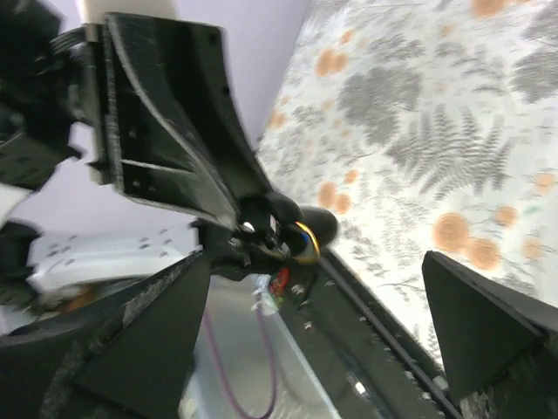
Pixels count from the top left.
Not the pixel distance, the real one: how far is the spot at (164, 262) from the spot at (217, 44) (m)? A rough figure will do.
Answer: Around 0.34 m.
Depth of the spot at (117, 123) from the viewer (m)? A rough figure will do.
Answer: Its depth is about 0.22 m.
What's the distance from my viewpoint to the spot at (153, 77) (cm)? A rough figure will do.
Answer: Close to 21 cm.
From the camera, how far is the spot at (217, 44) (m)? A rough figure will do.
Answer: The depth is 0.24 m.
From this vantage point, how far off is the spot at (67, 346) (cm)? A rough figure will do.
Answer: The spot at (67, 346) sits about 7 cm away.
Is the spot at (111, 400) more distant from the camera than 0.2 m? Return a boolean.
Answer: False
